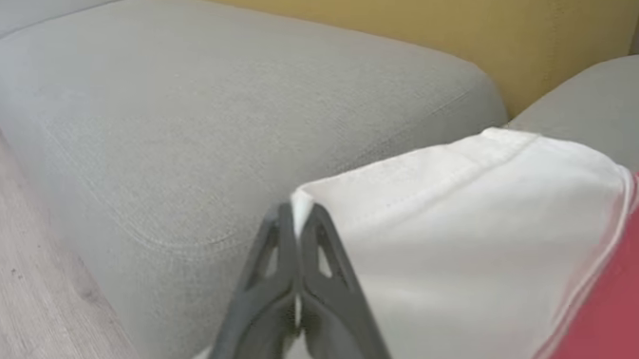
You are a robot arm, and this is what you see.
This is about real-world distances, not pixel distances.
(1) Can you estimate how far pixel (485, 64) is from pixel (218, 78)?
Solution: 39.9cm
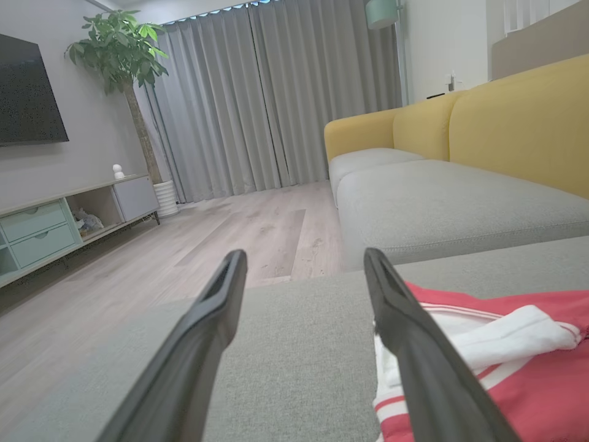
(2) Can you estimate how far the garment @ (586, 381) is from pixel (204, 19)?
Solution: 409.1cm
